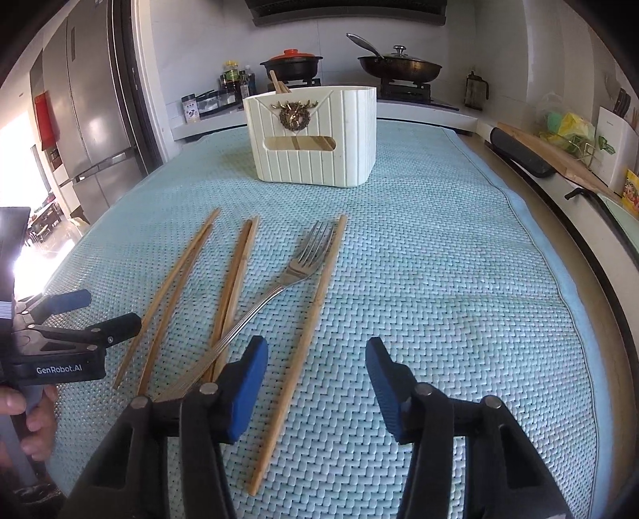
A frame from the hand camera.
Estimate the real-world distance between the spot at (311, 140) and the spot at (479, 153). 0.416 metres
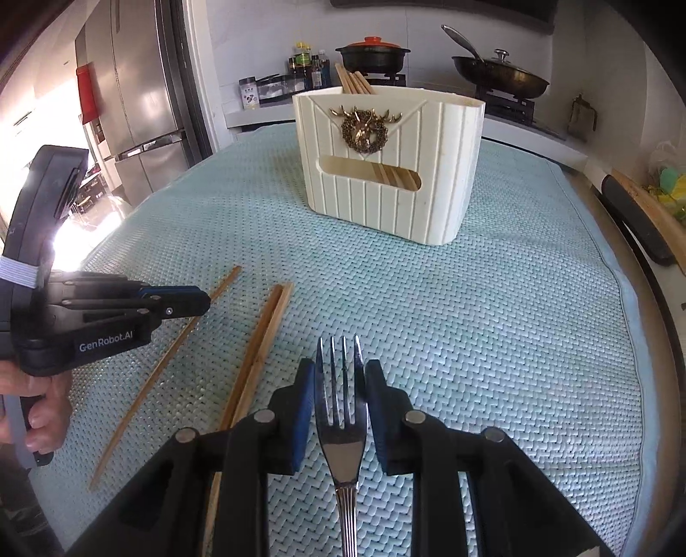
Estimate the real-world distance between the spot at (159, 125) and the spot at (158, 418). 1.072 metres
